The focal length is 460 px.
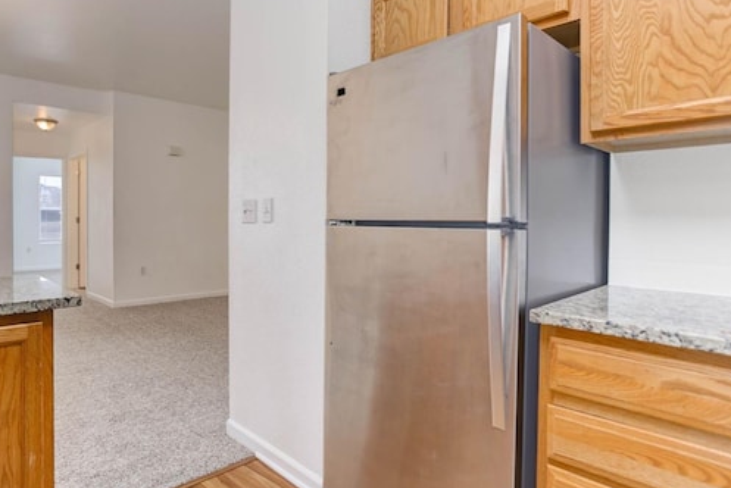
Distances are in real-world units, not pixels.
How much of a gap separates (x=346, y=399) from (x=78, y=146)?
251 inches

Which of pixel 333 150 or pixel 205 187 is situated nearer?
pixel 333 150

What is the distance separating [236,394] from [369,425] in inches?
39.1

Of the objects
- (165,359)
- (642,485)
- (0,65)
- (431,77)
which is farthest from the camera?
(0,65)

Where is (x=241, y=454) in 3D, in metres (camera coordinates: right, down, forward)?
(-0.59, 1.00, 2.17)

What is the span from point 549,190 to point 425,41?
829 mm

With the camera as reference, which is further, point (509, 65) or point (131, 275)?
point (131, 275)

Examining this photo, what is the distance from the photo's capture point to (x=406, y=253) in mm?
1479

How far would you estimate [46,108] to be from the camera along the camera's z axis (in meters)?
5.00

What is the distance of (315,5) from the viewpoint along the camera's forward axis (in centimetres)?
183

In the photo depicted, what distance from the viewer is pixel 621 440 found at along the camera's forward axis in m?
1.12

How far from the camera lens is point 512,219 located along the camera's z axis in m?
1.26

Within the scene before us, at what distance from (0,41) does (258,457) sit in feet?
13.6

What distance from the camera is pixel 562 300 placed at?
1397 mm

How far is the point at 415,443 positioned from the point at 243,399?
112cm

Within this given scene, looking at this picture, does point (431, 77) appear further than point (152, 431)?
No

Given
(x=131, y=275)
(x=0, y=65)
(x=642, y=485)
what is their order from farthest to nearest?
(x=131, y=275), (x=0, y=65), (x=642, y=485)

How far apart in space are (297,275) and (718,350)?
54.9 inches

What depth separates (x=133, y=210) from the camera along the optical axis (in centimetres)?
551

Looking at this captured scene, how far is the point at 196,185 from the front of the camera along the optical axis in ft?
20.1

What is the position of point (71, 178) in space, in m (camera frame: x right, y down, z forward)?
(-4.49, -1.00, 6.64)

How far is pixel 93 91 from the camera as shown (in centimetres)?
529

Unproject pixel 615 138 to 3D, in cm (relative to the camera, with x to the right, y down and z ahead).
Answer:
(74, -32, 144)
